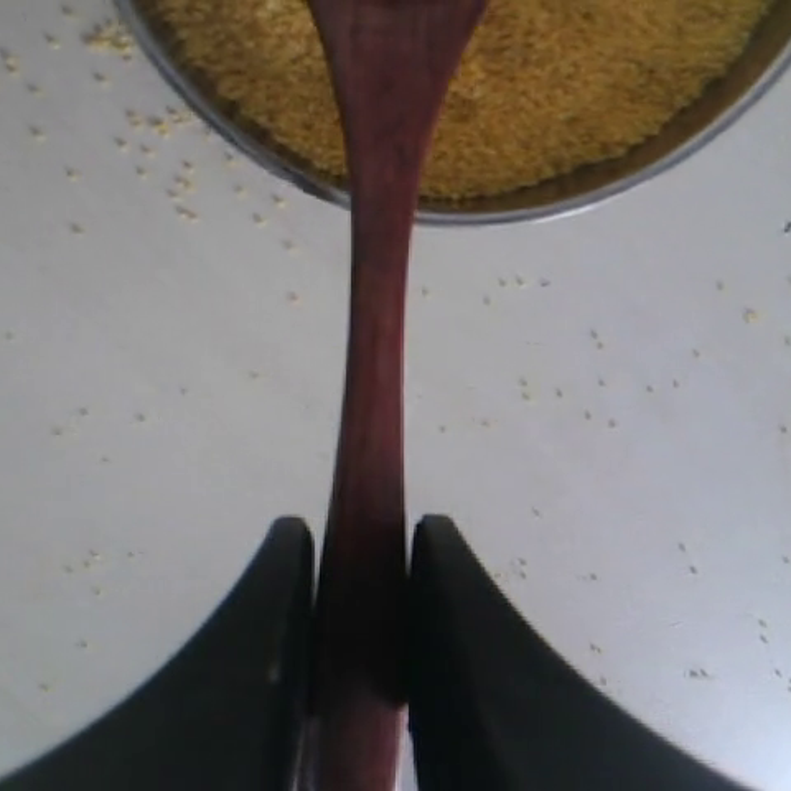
(1) Vertical offset of the wooden spoon at x=393, y=50 w.r.t. gripper axis, tool frame. A rough figure will do. Use a full sentence.
Solution: Measured in the wrist cam image, the wooden spoon at x=393, y=50's vertical distance from the end effector's aim line is 73 millimeters up.
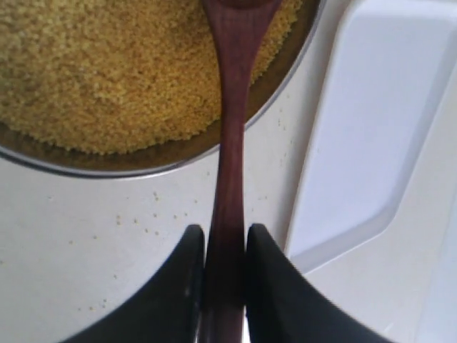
(2) Vertical offset of the wooden spoon w.r.t. gripper axis, tool frame. A rough figure will do. Use a full sentence.
Solution: Measured in the wrist cam image, the wooden spoon's vertical distance from the end effector's aim line is 73 millimeters up.
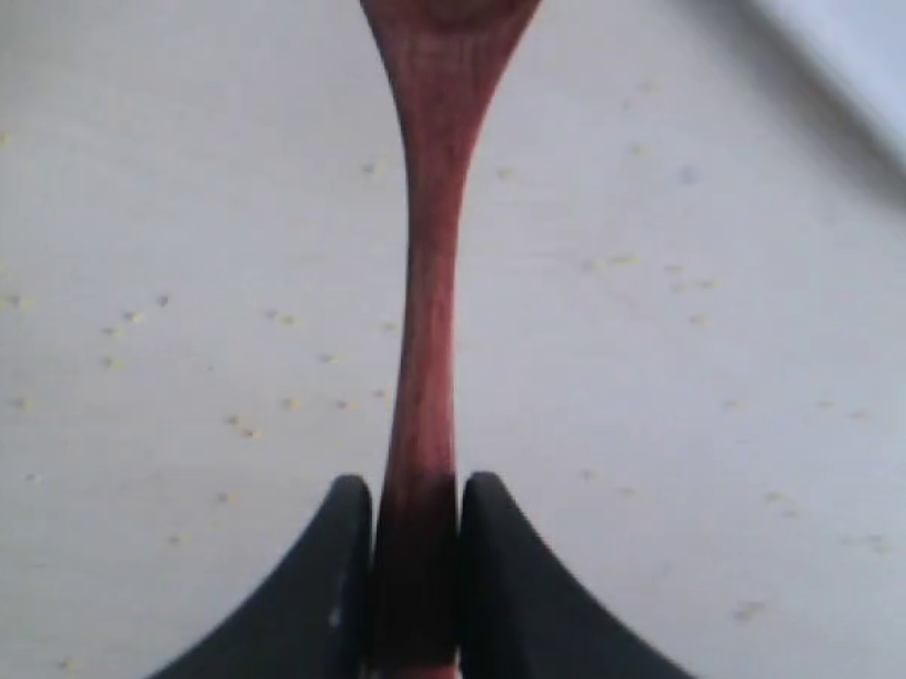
(3) Vertical offset of the wooden spoon w.r.t. gripper axis, tool frame. A rough figure will do. Use a full sentence.
Solution: Measured in the wrist cam image, the wooden spoon's vertical distance from the end effector's aim line is 72 millimeters up.
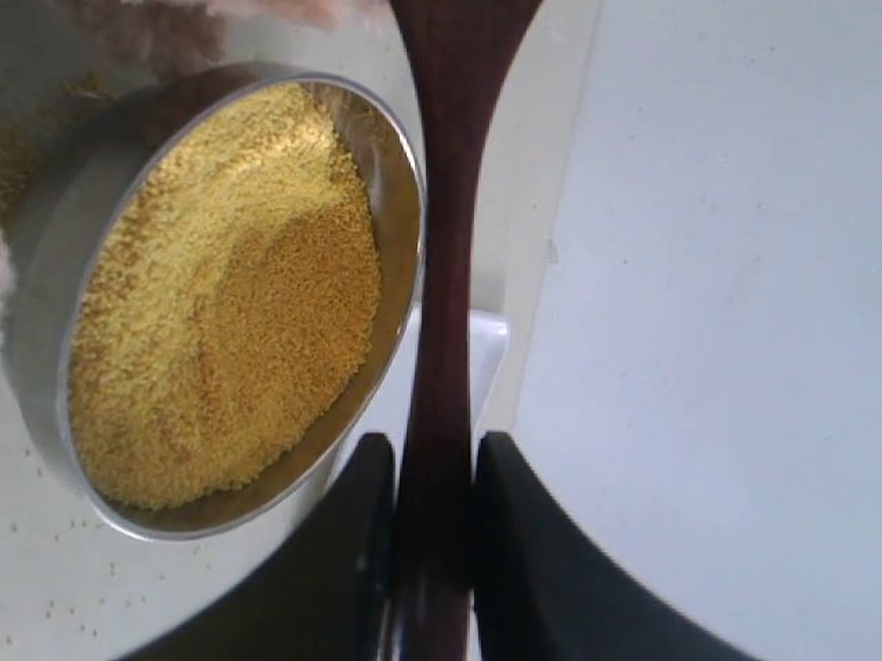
(4) Vertical offset of the wooden spoon w.r.t. gripper axis, tool frame. A rough figure will do. Use a full sentence.
Solution: Measured in the wrist cam image, the wooden spoon's vertical distance from the end effector's aim line is 73 millimeters up.
